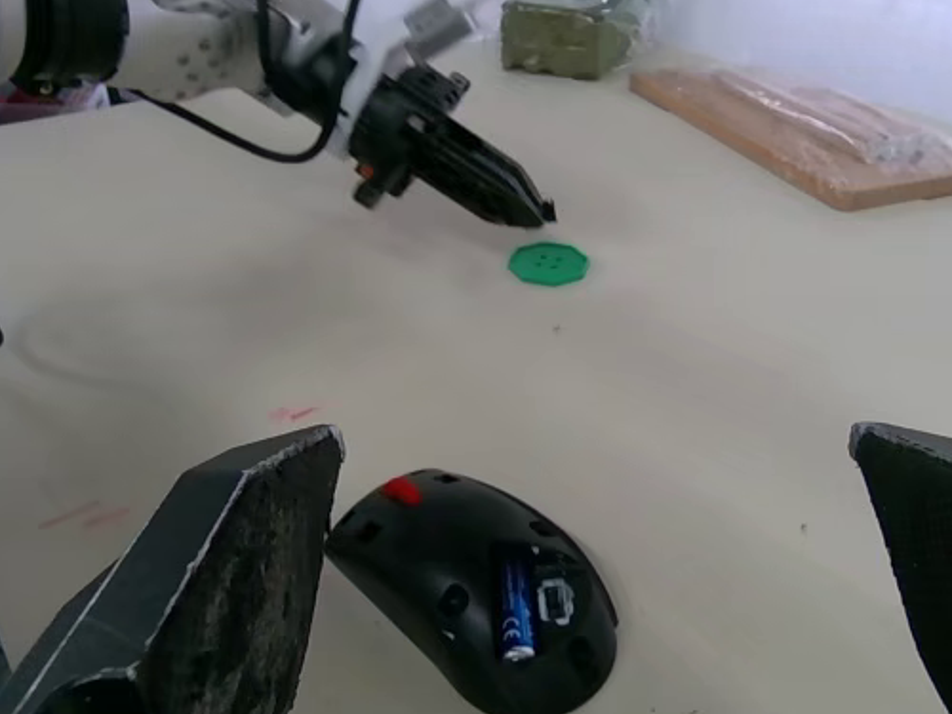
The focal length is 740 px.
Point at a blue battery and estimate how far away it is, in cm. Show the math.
Position in the image: (518, 646)
Endpoints: (518, 558), (518, 661)
Span in pixels = 661 - 558 = 103 px
Actual span: about 3.1 cm
Depth = focal length * actual span / span in pixels = 740 * 3.1 / 103 = 22.3 cm
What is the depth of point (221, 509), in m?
0.07
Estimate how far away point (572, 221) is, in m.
0.48
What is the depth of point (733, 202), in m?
0.52
